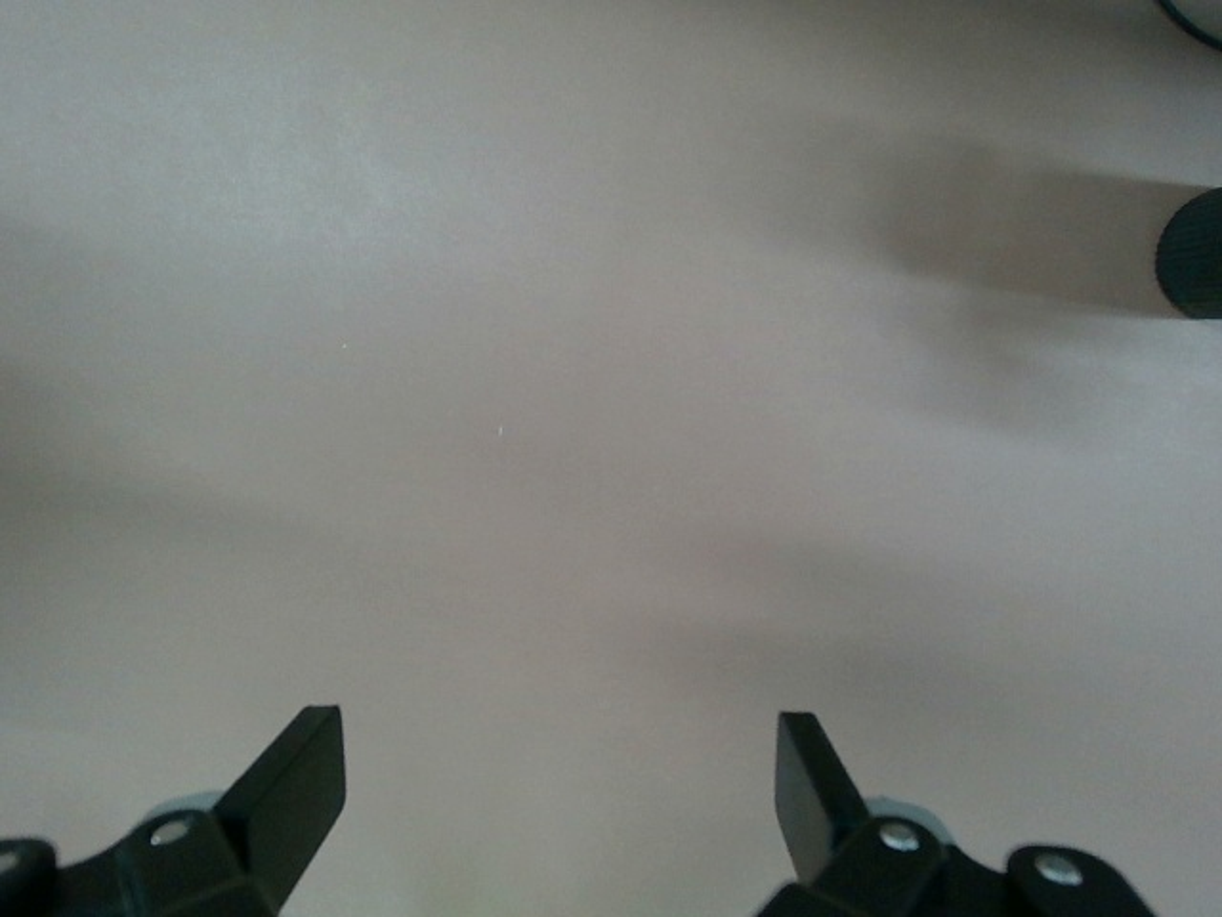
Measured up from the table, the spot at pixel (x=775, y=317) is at 0.0 centimetres.
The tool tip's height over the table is 41.0 centimetres.
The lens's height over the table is 56.2 centimetres.
